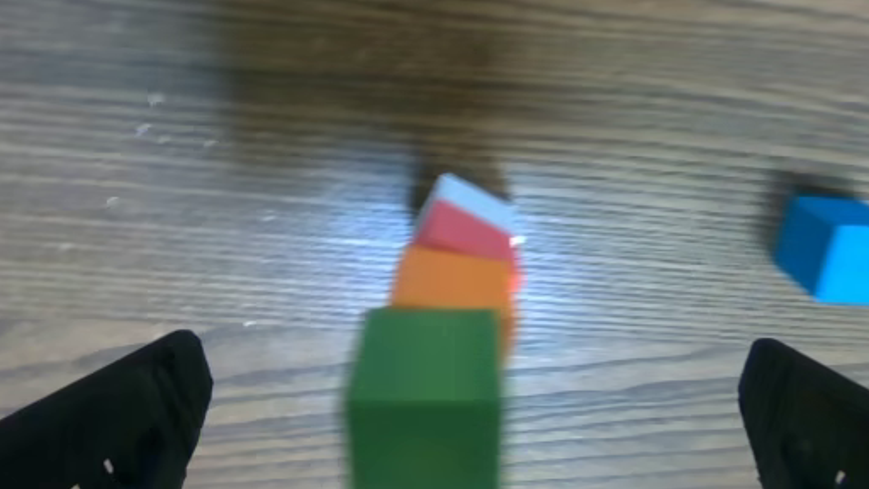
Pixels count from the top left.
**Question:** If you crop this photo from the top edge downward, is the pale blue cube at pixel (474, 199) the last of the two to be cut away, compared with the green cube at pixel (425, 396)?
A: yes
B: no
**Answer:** B

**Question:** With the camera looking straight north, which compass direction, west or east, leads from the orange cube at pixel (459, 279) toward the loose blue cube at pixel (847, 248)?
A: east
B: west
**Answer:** A

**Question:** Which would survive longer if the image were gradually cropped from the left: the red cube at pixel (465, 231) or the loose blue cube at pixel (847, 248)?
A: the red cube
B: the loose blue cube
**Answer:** B

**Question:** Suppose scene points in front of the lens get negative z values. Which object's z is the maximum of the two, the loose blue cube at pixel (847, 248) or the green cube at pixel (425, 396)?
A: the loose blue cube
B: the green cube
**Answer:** B

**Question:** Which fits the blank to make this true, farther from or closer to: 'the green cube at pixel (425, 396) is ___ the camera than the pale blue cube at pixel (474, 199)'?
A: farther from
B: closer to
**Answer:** B

